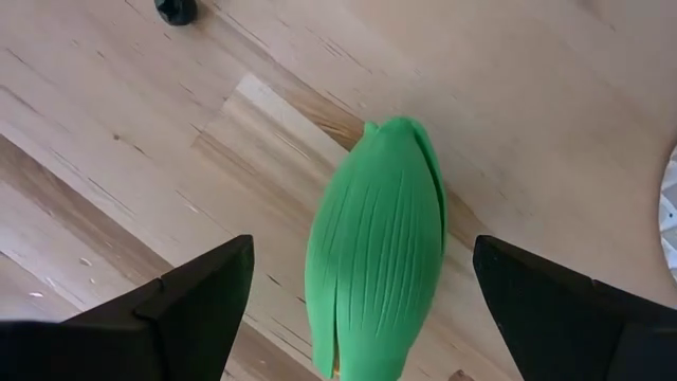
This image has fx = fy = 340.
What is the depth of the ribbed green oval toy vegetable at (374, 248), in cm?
11.9
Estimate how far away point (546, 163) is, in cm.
16.1
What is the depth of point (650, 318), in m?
0.06
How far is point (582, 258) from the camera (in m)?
0.17
